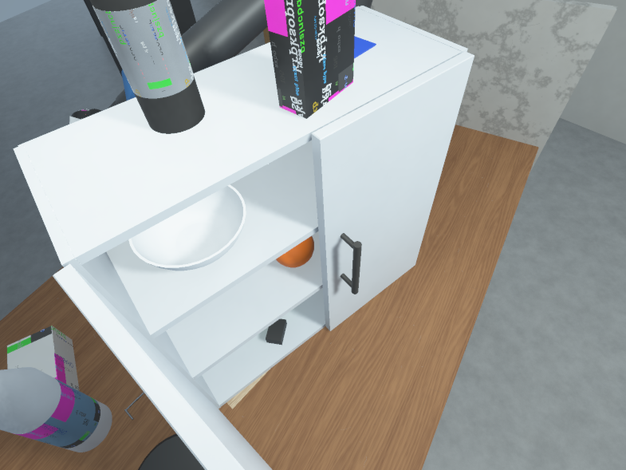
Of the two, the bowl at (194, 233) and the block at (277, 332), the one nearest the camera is the bowl.
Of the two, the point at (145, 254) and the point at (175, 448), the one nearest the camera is the point at (145, 254).
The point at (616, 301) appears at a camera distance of 1537 millimetres.
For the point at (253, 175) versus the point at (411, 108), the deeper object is the point at (253, 175).
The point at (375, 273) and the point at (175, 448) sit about 433 millimetres from each other.
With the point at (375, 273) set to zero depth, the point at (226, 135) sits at -302 millimetres.
